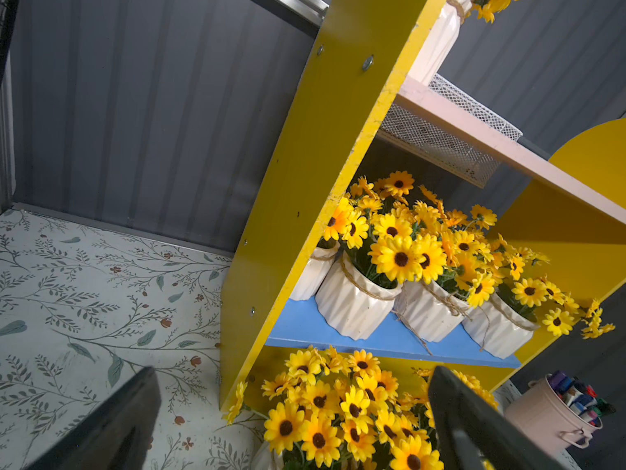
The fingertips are 30 cm off the table.
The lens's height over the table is 38 cm.
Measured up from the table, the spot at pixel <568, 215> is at 37 cm.
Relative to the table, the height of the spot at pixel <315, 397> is 13 cm.
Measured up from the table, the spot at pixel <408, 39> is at 42 cm.
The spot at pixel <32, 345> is 0 cm above the table.
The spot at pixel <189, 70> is 30 cm above the table.
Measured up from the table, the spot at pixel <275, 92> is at 33 cm.
